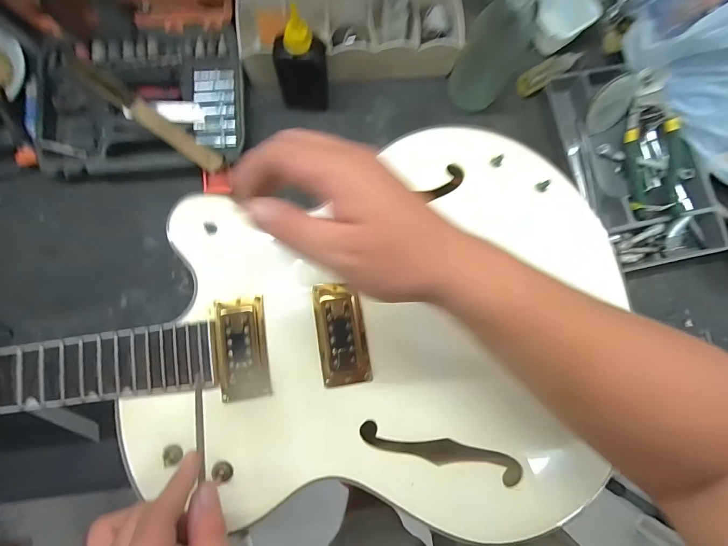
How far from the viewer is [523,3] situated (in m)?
0.34

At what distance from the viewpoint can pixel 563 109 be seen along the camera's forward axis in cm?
47.8

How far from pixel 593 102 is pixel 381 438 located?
492 millimetres

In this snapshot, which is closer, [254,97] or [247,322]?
[247,322]

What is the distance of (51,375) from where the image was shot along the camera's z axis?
29.9cm

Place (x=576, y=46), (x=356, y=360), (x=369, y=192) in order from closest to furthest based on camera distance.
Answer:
(x=369, y=192) → (x=356, y=360) → (x=576, y=46)

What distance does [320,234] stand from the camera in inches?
7.29

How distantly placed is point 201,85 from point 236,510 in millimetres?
477

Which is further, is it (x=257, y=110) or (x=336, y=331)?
(x=257, y=110)

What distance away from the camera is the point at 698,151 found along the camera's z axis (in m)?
0.46

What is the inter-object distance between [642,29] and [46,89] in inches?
29.80

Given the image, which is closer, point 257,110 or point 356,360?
point 356,360

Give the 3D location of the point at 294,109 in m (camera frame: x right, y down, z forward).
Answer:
(-0.094, -0.222, 0.468)

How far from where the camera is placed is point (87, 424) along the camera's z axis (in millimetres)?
396

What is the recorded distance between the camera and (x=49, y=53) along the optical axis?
44.4cm

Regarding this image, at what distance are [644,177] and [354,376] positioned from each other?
0.47 metres

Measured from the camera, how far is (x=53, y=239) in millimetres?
443

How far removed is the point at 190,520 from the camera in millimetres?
235

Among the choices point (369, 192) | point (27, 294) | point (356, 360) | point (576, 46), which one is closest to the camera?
point (369, 192)

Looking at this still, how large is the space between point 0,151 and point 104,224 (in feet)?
0.48

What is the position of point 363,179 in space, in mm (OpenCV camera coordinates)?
(0, -53, 196)

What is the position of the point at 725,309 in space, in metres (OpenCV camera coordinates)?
(0.477, 0.048, 0.457)

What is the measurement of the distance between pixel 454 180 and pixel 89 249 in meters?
0.47
